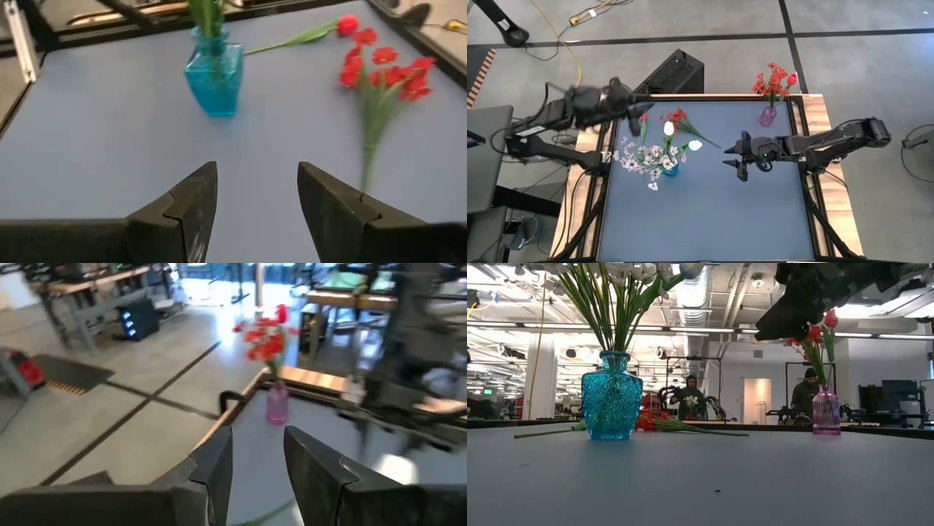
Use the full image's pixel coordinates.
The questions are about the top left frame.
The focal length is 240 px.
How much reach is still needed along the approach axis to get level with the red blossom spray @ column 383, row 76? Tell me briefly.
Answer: Roughly 27.5cm.
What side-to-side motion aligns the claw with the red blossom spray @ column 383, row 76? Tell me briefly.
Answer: Approximately 21.6cm to the right.
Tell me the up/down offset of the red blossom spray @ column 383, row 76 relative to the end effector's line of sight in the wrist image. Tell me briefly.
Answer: 0.9cm up.
